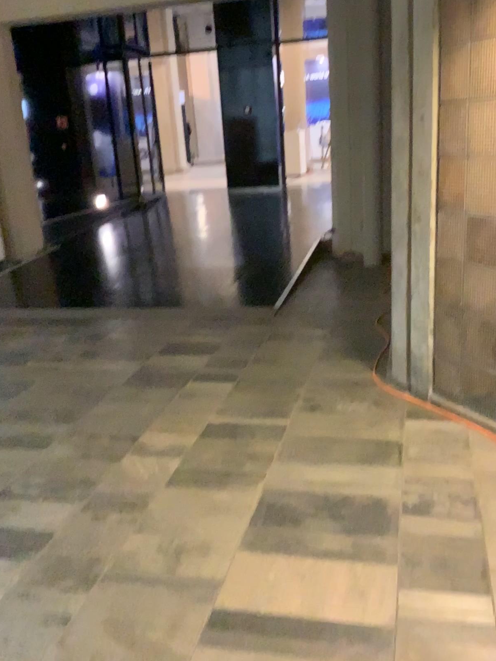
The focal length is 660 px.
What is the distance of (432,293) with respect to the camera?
338 cm

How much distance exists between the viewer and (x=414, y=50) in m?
3.20

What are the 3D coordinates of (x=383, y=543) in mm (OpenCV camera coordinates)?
(512, 803, 2471)

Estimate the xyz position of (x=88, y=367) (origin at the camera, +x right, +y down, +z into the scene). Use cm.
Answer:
(-108, 25, 448)

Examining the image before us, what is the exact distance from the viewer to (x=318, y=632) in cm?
205

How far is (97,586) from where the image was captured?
2330mm

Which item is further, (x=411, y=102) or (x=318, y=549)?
(x=411, y=102)

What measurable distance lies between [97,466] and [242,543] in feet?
3.23

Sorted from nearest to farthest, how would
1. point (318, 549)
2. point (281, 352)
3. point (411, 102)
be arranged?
point (318, 549) < point (411, 102) < point (281, 352)

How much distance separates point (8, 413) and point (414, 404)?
233cm

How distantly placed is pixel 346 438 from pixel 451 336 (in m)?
0.76

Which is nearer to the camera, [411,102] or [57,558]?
[57,558]

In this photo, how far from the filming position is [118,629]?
2.15 m

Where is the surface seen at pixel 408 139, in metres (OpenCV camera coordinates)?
(0.83, -0.99, 3.39)

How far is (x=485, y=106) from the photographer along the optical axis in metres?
2.88

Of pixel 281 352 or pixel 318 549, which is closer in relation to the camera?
pixel 318 549

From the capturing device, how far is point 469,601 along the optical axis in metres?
2.12

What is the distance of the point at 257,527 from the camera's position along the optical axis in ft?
8.54

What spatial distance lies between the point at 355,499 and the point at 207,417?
110cm

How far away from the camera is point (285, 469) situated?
3044 millimetres

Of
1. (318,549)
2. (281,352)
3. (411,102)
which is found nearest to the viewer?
(318,549)

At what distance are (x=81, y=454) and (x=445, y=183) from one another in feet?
7.42

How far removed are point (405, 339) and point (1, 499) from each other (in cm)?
224
